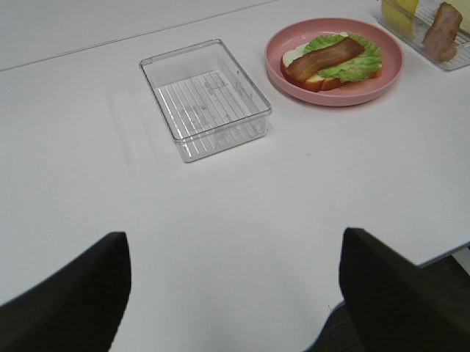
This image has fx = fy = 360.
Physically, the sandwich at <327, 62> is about 15.5 cm in length.
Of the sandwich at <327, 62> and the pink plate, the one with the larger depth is the pink plate.
